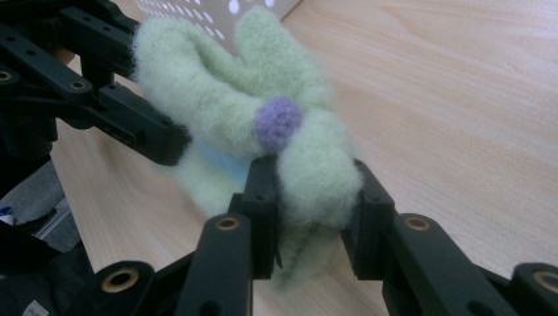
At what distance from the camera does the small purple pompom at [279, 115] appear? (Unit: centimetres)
Approx. 9.3 centimetres
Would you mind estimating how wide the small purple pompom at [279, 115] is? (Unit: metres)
Approx. 0.013 metres
